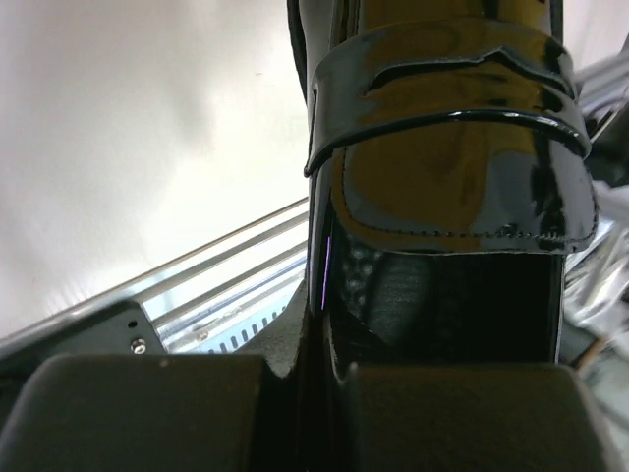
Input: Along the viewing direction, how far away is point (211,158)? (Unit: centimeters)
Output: 25.7 cm
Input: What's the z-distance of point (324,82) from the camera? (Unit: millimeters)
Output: 106 mm
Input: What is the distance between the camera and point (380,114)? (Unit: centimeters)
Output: 9.3 cm
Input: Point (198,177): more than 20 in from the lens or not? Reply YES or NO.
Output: NO
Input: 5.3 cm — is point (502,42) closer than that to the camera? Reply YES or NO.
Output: NO
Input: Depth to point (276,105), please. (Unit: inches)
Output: 10.5 in
